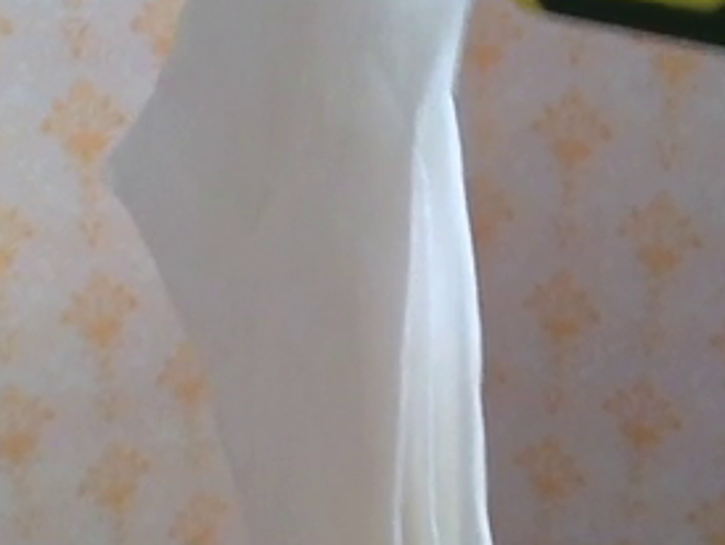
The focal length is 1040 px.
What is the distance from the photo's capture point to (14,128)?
0.64m

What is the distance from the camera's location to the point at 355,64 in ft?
0.43

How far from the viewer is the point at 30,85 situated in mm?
643

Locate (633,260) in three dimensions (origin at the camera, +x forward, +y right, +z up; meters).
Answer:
(0.679, 0.177, 0.007)

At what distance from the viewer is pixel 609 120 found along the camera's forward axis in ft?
2.21

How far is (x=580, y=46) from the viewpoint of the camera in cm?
67.8

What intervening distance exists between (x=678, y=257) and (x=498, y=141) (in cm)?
15.3

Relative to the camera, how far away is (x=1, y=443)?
0.67 m

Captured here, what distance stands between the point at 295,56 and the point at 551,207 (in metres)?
0.59

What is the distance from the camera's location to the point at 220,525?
0.82 metres

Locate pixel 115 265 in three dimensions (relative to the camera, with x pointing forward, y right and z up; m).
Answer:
(0.708, -0.165, 0.003)

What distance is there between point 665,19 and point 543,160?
56.6 cm

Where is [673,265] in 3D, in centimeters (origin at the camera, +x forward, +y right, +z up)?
(66.1, 19.8, 0.4)

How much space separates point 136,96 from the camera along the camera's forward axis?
2.293ft

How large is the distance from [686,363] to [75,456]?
0.41 metres

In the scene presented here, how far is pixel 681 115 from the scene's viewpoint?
64.2cm
